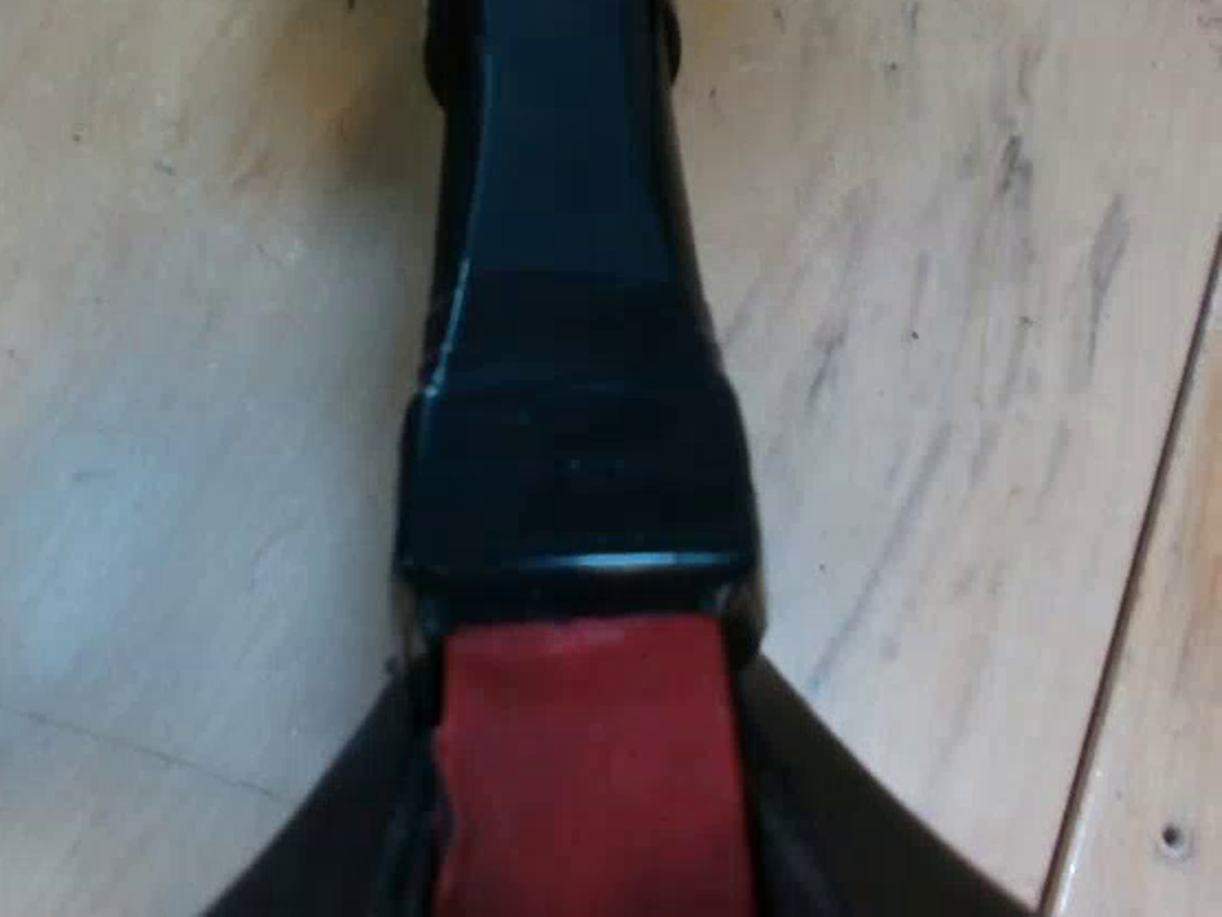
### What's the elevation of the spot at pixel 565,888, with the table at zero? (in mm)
Its height is 139 millimetres.

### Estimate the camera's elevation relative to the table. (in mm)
The camera is at 226 millimetres.

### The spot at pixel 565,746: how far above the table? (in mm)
Its height is 137 millimetres.

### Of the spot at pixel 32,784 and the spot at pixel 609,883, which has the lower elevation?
The spot at pixel 32,784 is lower.

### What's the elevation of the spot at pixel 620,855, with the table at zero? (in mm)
It's 138 millimetres up.

